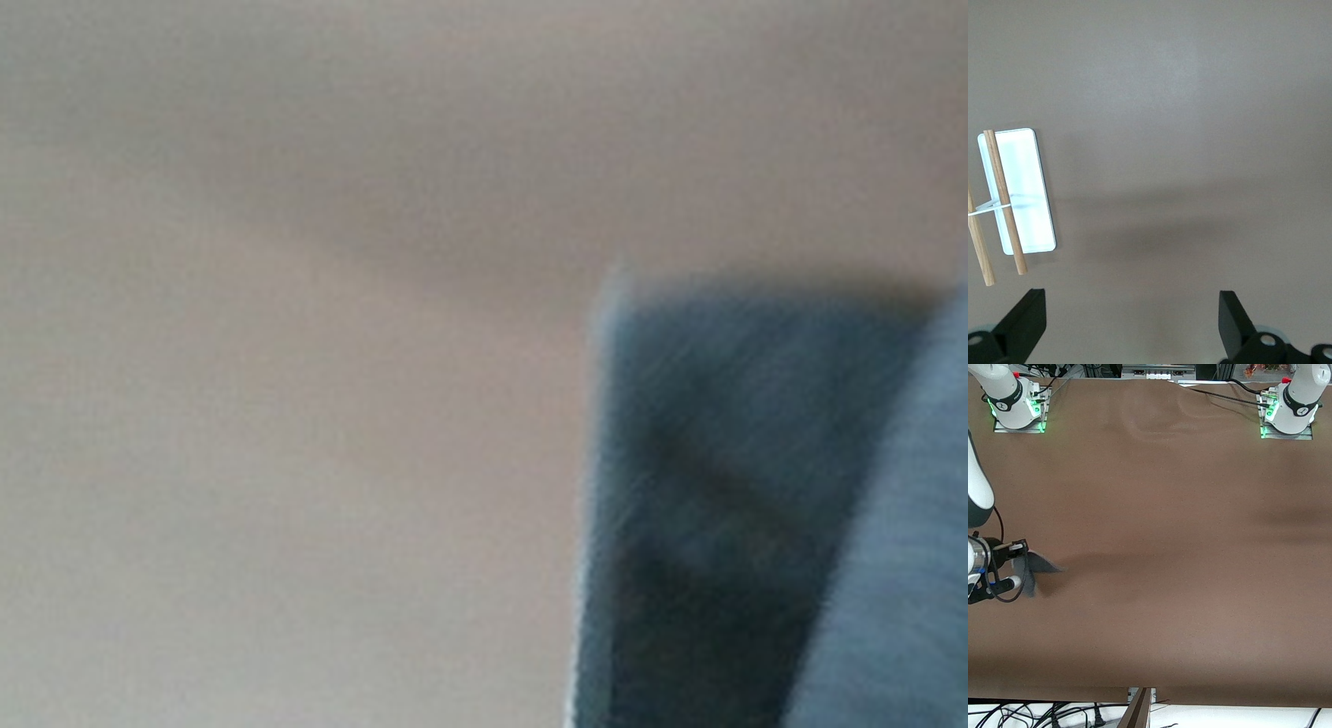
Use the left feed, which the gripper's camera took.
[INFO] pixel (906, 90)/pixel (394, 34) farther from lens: pixel (394, 34)
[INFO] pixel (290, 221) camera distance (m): 0.43
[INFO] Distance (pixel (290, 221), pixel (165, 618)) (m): 0.16
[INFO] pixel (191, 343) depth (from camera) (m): 0.47
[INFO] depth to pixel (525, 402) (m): 0.42
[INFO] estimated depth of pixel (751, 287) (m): 0.38
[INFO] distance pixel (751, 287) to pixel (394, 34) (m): 0.12
